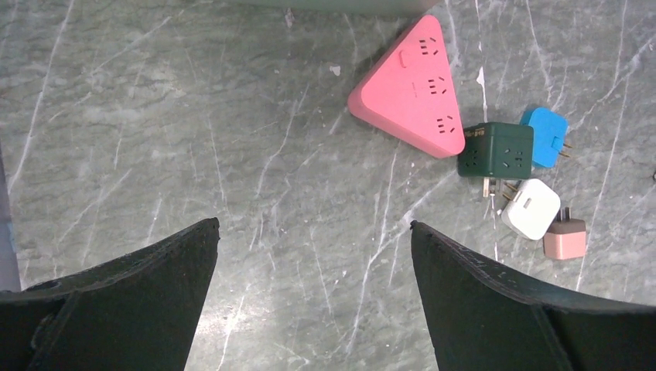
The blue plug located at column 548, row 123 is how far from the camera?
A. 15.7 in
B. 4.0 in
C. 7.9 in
A
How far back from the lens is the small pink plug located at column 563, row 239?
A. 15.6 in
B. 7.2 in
A
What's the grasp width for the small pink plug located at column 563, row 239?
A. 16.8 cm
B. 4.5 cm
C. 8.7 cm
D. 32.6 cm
B
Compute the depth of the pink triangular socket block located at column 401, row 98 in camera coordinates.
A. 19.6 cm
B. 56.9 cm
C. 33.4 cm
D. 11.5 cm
C
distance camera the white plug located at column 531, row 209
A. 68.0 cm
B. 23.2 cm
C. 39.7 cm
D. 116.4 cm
C
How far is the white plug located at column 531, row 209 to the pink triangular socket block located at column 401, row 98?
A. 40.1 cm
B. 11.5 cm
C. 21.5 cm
C
